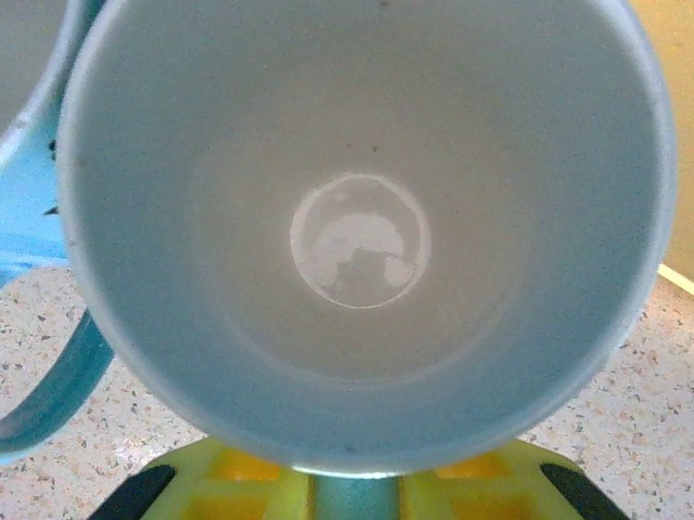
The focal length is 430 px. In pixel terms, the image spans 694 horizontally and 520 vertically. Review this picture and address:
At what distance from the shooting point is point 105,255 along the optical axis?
0.057 metres

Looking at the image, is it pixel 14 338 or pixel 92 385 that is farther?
pixel 14 338

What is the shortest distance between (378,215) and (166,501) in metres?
0.109

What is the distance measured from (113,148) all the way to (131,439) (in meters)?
0.134

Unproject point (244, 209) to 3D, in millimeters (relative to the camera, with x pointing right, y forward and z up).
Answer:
(-25, 104, 13)

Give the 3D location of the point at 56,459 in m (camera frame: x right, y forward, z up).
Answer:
(-0.109, 0.157, -0.073)

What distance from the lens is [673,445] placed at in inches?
5.92

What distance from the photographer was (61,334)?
0.160 meters

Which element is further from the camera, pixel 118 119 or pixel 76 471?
pixel 76 471

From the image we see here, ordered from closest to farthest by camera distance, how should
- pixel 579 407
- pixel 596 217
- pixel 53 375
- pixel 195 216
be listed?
pixel 596 217, pixel 195 216, pixel 53 375, pixel 579 407

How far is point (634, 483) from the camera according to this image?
15.0 centimetres

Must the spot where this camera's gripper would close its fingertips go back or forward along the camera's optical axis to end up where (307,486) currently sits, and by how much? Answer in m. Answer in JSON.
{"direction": "back", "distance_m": 0.030}

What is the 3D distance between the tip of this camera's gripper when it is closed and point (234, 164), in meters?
0.063

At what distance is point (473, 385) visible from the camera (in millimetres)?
62

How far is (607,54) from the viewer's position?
5.8 centimetres

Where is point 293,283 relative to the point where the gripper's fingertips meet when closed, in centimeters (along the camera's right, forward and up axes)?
(-1.9, 4.2, 2.9)

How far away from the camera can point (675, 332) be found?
0.153m

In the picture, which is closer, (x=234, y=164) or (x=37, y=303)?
(x=234, y=164)

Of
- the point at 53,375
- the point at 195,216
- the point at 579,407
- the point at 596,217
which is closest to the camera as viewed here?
the point at 596,217

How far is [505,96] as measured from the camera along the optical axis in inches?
2.97

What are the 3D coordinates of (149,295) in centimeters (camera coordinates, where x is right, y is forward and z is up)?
(-2.9, 6.1, -0.4)

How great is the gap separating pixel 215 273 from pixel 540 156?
62 mm

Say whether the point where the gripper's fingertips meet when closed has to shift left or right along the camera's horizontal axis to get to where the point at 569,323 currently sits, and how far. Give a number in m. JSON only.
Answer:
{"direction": "right", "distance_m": 0.029}

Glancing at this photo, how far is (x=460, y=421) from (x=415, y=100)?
0.070 m

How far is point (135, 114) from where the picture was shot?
64 mm

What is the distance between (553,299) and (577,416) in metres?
0.114
